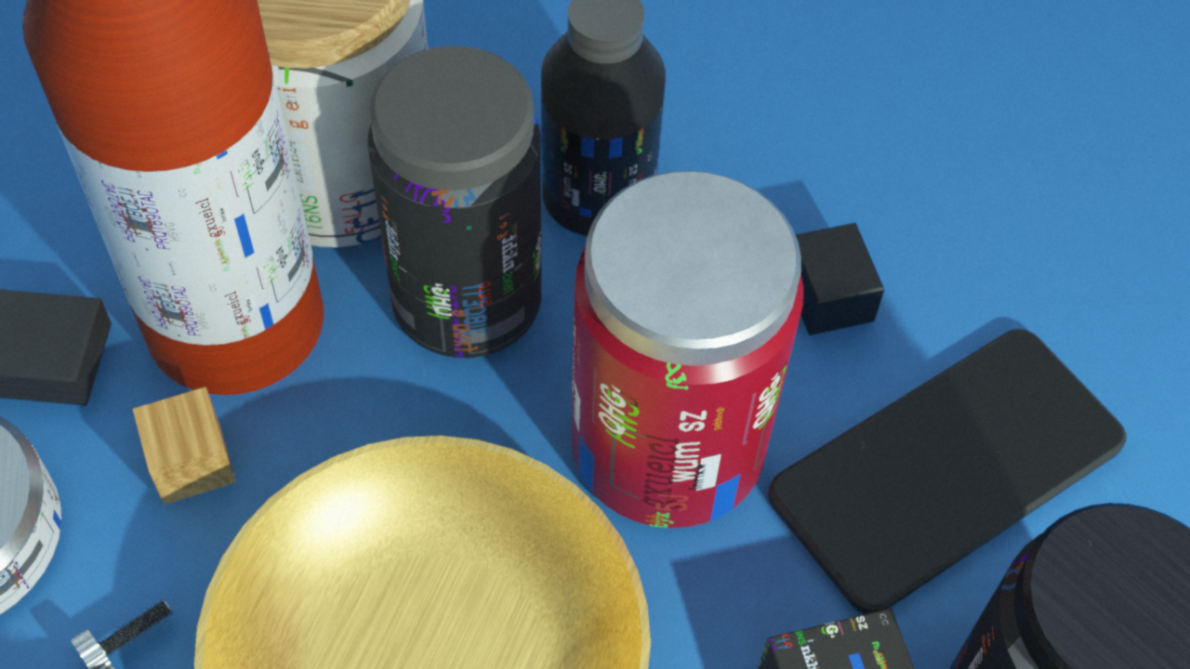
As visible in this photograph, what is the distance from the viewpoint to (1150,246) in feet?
2.35

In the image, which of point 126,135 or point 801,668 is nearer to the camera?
point 126,135

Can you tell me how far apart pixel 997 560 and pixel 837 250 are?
144mm

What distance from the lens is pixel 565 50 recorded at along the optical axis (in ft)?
2.10

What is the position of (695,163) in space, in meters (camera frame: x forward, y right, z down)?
(0.736, 0.046, -0.079)

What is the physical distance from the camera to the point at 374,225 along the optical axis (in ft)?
2.27

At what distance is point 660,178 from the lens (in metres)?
0.56

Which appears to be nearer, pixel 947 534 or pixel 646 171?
pixel 947 534

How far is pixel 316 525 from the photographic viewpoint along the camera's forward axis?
61.4 centimetres

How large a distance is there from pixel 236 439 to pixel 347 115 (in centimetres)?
14.0

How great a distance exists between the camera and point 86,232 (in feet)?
2.32

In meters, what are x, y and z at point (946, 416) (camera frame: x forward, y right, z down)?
(0.658, 0.144, 0.034)

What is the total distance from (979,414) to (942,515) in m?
0.05

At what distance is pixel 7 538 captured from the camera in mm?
590

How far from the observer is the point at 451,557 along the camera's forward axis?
2.047 feet

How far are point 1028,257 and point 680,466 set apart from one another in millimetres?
220

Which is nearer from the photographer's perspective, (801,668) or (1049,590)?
(1049,590)
